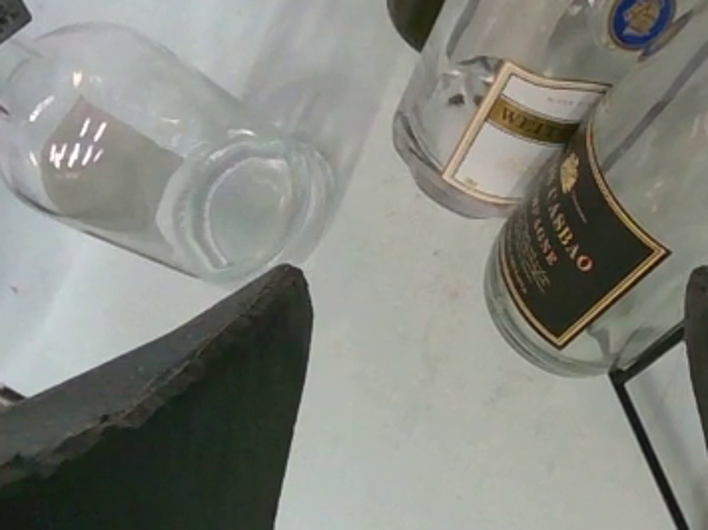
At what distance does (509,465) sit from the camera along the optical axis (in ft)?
1.331

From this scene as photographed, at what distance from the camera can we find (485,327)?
1.405ft

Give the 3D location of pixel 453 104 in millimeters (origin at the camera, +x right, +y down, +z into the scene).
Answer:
(42, -67, 355)

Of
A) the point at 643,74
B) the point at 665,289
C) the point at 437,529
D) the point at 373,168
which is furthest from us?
the point at 373,168

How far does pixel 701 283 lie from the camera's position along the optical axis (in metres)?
0.132

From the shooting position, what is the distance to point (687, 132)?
0.843 feet

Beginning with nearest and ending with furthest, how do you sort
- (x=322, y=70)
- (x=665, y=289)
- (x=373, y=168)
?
1. (x=665, y=289)
2. (x=373, y=168)
3. (x=322, y=70)

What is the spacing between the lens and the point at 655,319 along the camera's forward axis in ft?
1.049

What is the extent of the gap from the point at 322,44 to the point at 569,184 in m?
0.262

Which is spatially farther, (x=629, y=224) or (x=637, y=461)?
(x=637, y=461)

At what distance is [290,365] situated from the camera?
14.3 cm

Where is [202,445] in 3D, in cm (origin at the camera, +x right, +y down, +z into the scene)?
(-1.7, 2.0, 10.5)

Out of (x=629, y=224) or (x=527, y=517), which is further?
(x=527, y=517)

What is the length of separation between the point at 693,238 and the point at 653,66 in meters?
0.058

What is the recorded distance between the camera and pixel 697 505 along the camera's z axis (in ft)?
1.190

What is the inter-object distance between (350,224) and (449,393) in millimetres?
111

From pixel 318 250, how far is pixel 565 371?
174mm

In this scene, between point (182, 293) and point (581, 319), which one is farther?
point (182, 293)

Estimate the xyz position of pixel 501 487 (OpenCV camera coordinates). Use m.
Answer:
(0.070, 0.103, 0.405)

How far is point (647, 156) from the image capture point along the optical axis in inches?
10.54

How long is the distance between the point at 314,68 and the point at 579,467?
0.910 feet

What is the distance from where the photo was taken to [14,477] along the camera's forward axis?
0.234ft

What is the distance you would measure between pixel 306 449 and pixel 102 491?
0.381m
